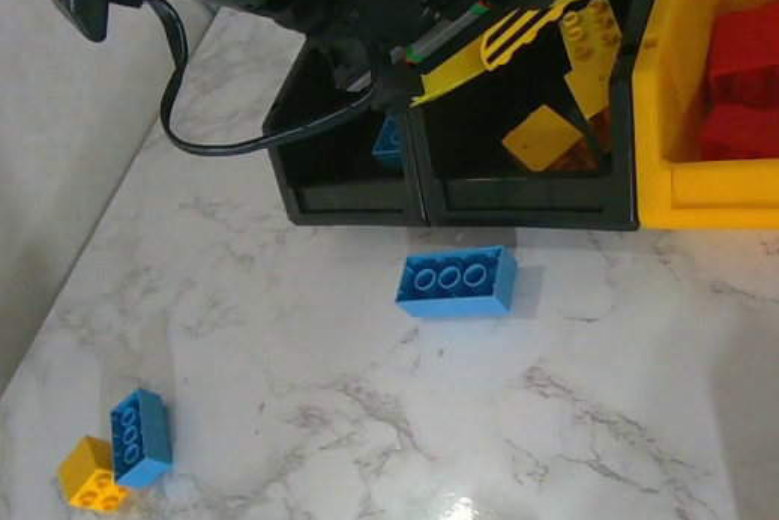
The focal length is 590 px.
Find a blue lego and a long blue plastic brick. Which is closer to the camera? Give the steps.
Blue lego: at (140, 420), depth ≈ 41.2 cm
Long blue plastic brick: at (470, 283), depth ≈ 32.0 cm
Comparison: 32.0 < 41.2
Closer: long blue plastic brick
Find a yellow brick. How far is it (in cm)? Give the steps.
Location: (86, 475)
Opposite edges: (78, 446), (103, 511)
Size in the image = √((103 − 78)² + (511 − 446)²) = 70 px
Physical size ≈ 4.9 cm
Depth = focal length × physical size ÷ size in the image = 590 × 4.9 ÷ 70 = 41.3 cm
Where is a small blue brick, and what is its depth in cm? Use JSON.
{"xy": [386, 149], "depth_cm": 40.1}
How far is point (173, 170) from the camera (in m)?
0.595
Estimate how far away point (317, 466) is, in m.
0.343
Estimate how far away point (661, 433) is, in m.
0.256
